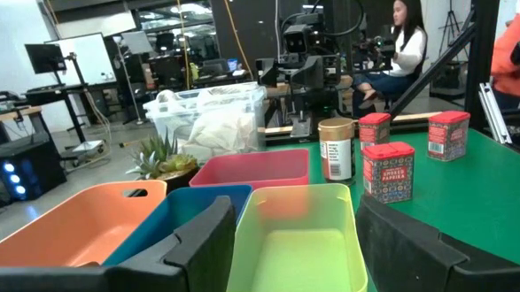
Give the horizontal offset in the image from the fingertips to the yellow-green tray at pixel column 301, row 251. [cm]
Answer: Right by 3.5cm
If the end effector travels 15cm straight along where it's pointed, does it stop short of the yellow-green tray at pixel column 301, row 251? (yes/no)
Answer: Yes
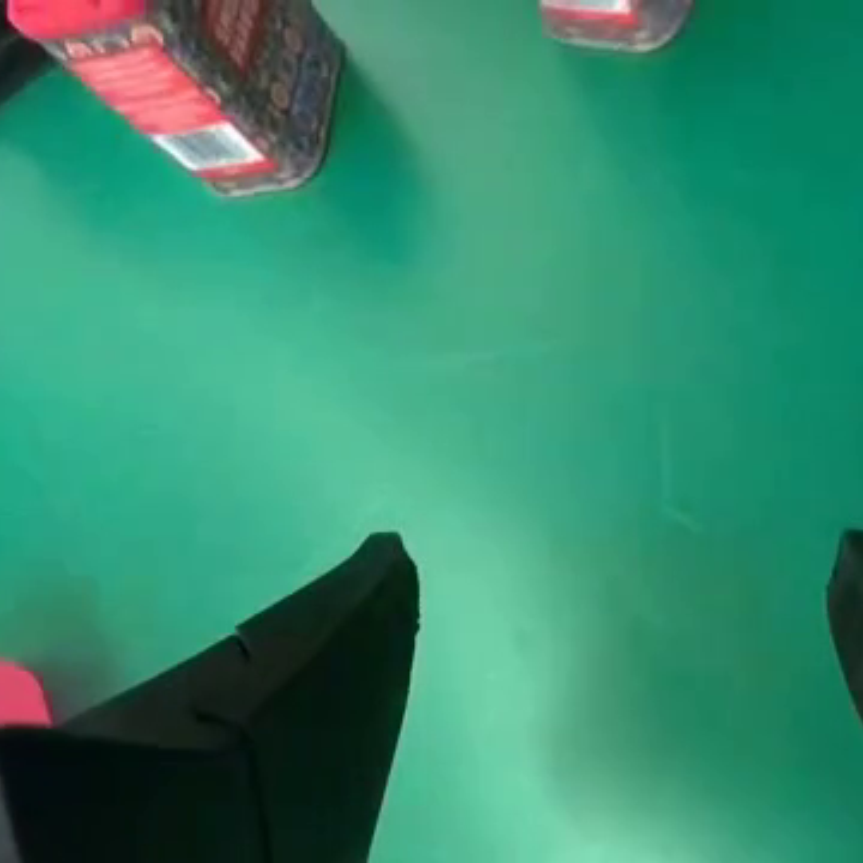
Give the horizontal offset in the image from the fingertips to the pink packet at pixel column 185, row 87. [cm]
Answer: Left by 11.3cm
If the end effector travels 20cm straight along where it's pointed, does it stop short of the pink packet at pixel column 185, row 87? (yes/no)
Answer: No
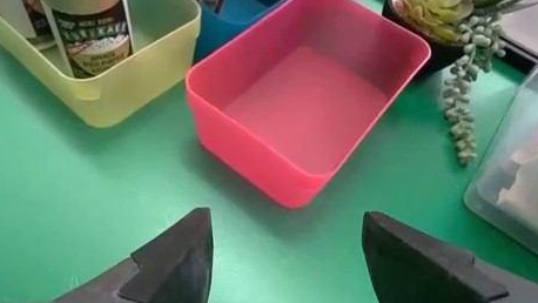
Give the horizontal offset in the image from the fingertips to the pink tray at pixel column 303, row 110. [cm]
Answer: Right by 3.4cm
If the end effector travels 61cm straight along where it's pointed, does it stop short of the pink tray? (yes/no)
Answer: No
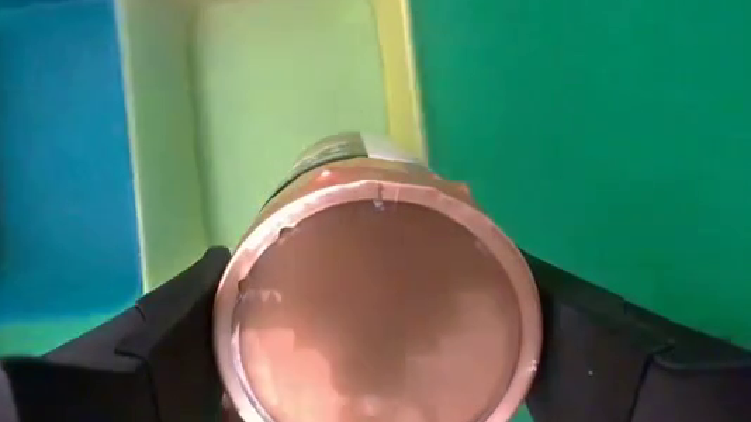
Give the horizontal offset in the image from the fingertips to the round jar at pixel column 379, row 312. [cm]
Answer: Right by 0.2cm
